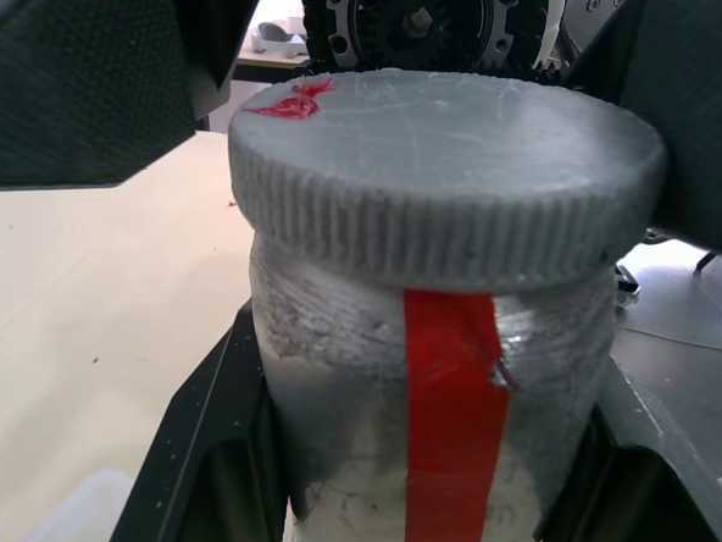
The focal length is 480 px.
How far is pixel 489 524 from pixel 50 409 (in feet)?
1.143

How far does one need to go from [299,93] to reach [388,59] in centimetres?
5.9

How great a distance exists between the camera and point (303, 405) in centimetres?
6.0

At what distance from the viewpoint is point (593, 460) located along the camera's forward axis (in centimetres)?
6.2

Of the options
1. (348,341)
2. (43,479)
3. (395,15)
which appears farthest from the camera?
(43,479)

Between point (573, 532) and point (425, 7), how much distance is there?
4.22 inches

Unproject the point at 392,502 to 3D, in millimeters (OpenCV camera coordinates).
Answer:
(4, 30, 61)

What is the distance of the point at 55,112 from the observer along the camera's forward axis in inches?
2.71

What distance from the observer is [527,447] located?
0.058 meters

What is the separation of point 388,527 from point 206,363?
34mm

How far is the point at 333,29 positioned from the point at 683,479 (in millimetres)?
111

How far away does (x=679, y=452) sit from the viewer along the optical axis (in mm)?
58

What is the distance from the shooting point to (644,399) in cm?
6.5

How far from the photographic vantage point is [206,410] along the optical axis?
2.47 inches

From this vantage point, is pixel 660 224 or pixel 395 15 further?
pixel 395 15

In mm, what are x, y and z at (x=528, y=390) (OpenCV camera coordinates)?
(19, 14, 55)

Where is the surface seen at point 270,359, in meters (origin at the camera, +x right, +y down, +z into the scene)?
(-0.012, 0.011, 0.062)

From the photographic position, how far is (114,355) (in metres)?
0.365

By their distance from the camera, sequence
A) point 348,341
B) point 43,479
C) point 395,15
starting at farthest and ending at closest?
point 43,479 → point 395,15 → point 348,341

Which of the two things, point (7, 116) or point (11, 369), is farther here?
point (11, 369)

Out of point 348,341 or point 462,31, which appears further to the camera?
point 462,31

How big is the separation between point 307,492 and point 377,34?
3.90 inches

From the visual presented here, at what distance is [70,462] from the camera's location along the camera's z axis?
289 mm
